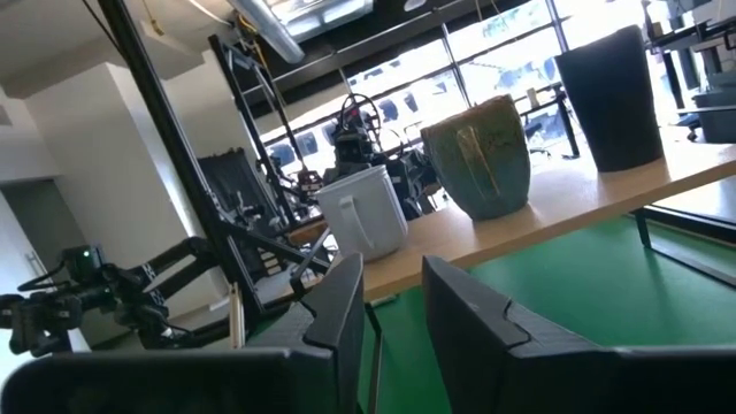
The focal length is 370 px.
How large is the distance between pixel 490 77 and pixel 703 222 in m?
3.79

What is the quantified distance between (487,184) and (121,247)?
4.08 meters

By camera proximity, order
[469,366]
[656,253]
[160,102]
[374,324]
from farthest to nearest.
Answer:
[160,102] → [374,324] → [656,253] → [469,366]

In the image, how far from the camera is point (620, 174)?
366 millimetres

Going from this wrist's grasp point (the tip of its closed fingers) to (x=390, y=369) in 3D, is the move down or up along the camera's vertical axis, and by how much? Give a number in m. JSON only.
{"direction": "down", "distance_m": 0.190}

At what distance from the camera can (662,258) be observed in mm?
469

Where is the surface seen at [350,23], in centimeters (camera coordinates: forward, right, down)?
(392.5, -18.1, -194.1)

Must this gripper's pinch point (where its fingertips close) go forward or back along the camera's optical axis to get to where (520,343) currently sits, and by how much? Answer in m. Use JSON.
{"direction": "back", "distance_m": 0.049}

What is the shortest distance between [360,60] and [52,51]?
2784 millimetres

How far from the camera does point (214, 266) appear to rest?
0.81m

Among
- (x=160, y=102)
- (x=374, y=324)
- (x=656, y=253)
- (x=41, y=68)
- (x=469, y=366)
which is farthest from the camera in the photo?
(x=41, y=68)

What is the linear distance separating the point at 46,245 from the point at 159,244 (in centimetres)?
97.7

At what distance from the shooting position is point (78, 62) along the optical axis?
3367 millimetres

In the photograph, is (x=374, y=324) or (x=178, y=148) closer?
(x=374, y=324)

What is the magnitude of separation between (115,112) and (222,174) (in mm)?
1397

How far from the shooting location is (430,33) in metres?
3.89

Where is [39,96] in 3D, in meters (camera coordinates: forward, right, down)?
(3.428, -3.034, -1.036)

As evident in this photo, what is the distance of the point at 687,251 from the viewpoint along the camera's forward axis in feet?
1.52

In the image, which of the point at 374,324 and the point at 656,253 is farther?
the point at 374,324

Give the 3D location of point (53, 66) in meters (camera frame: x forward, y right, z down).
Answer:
(3.353, -2.843, -1.284)

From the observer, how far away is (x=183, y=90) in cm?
371.9

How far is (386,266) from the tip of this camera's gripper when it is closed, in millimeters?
276

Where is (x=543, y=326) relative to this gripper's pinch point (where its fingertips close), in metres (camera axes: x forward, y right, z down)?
(-0.043, 0.021, 0.002)

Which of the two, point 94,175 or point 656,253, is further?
point 94,175

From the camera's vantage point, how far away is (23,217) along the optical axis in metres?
3.37

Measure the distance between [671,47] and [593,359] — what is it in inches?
192.84

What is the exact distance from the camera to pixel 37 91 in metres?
3.39
